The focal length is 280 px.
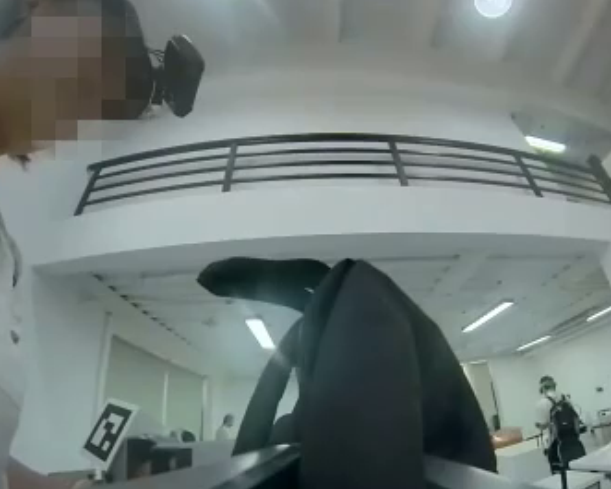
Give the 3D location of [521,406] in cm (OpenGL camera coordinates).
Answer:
(517.8, -372.4, -476.8)

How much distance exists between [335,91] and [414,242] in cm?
257.5

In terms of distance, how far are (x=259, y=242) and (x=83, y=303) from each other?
2028 millimetres

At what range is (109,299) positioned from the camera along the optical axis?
8.596 ft

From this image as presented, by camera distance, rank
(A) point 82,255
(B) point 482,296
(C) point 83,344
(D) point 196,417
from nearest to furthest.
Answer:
(A) point 82,255
(C) point 83,344
(B) point 482,296
(D) point 196,417

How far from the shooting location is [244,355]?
4.638 metres

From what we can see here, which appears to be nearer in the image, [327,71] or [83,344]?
[83,344]

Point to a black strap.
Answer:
(353, 430)

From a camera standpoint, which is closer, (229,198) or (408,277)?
(229,198)

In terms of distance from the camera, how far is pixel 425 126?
3.088 m

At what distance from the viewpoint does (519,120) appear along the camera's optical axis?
4.114 meters

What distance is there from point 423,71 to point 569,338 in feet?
20.182

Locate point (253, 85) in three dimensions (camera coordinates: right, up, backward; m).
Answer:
(-0.667, 2.013, -3.406)

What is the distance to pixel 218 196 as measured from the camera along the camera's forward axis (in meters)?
2.073

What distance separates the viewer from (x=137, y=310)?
10.046 ft

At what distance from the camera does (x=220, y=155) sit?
258.0cm

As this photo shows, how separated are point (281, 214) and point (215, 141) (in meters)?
1.316

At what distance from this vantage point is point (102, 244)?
6.277ft
